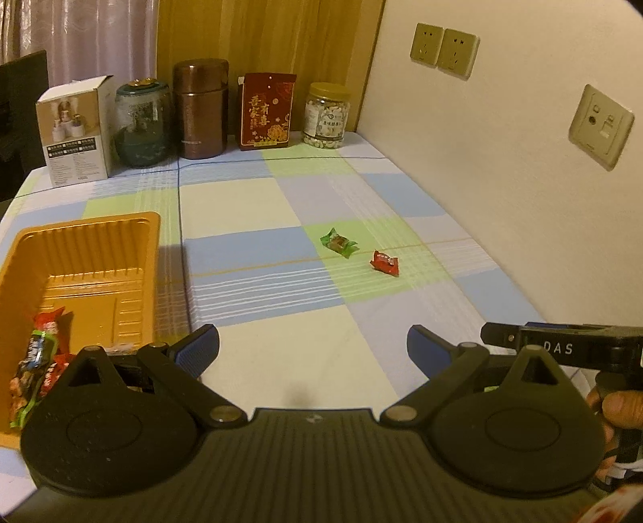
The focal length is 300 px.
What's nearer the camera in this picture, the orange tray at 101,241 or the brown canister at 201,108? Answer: orange tray
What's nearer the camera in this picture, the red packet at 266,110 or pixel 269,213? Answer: pixel 269,213
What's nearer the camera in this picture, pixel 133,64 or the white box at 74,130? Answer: white box at 74,130
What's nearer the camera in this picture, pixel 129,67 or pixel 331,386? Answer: pixel 331,386
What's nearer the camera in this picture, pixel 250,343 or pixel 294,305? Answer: pixel 250,343
